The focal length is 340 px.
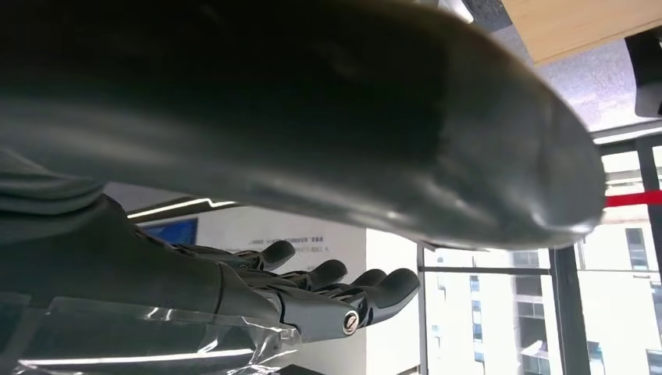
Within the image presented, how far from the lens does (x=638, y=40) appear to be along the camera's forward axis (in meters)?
0.765

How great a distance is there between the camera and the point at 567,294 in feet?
9.331

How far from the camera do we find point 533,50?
0.526 m

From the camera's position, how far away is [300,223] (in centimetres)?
374.0
